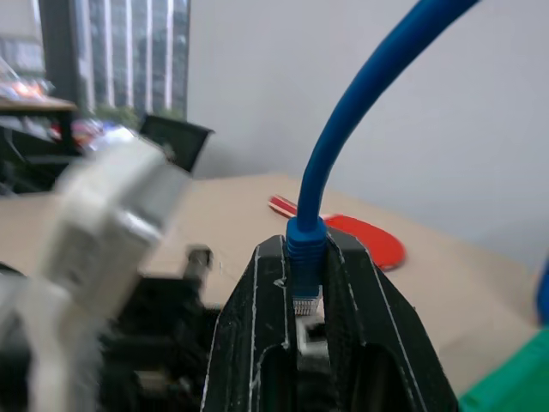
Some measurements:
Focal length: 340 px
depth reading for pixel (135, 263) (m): 0.104
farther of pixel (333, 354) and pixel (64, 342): pixel (64, 342)
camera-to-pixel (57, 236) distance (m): 0.094
